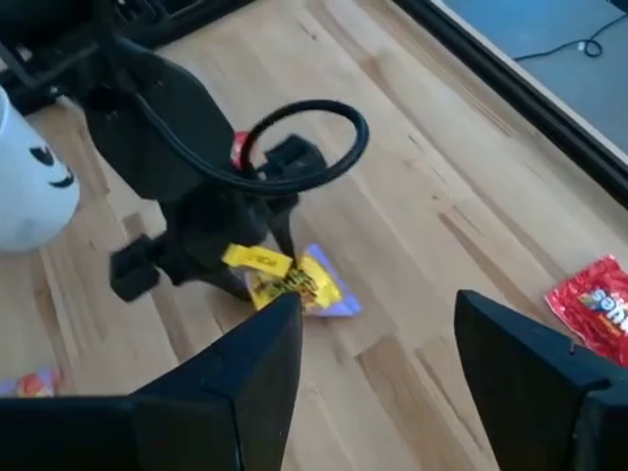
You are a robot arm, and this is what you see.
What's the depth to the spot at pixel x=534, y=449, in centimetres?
6.8 cm
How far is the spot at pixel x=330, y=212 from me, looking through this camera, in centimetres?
41.3 cm
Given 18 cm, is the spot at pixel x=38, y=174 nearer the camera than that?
nope
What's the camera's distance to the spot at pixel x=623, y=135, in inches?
51.7 in
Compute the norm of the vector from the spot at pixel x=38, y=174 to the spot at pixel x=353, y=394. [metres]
0.354 m
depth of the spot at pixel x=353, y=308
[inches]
14.5 in
